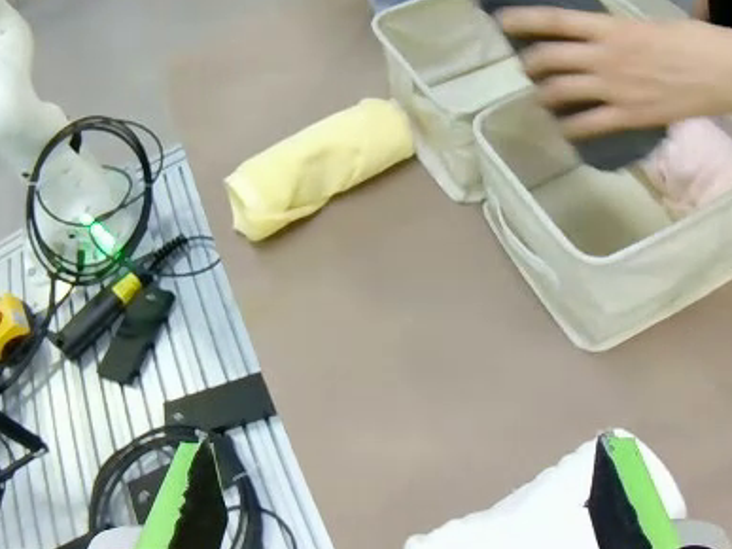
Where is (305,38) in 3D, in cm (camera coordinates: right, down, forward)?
(-9.8, -36.5, 102.6)

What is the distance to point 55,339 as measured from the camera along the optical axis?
0.943 metres

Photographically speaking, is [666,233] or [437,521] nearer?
[666,233]

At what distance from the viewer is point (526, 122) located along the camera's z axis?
26.47 inches

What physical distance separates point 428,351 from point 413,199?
0.647 feet

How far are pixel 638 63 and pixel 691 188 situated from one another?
24.9cm

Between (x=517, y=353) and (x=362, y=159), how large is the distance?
11.19 inches

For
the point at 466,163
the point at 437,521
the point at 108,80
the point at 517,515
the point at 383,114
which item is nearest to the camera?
the point at 517,515

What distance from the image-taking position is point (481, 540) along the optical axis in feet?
1.579

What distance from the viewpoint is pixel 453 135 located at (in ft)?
2.265

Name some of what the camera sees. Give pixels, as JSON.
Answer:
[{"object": "cable rack", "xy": [127, 353]}]

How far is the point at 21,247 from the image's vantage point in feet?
3.741

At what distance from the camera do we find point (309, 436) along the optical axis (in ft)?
2.110

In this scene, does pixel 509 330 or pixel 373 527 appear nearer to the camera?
pixel 373 527

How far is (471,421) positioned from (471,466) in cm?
4.4

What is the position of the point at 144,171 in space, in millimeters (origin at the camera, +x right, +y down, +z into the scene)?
(-351, -160, 1042)

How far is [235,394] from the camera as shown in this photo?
0.847 meters

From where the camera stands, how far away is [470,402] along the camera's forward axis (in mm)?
622
